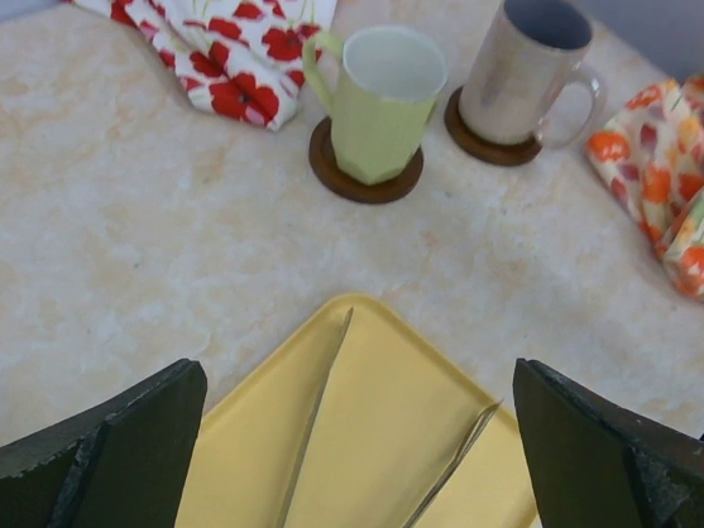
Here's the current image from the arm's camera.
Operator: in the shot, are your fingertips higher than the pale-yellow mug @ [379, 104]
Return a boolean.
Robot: False.
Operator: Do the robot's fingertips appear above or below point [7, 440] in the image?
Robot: The robot's fingertips appear above point [7, 440] in the image.
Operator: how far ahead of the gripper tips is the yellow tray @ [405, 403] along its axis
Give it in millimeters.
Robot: Roughly 130 millimeters.
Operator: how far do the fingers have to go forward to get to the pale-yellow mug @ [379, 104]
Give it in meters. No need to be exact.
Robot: Around 0.29 meters to go.
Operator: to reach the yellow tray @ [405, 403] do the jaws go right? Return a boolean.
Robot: true
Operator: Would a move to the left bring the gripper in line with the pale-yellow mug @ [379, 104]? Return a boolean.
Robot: false
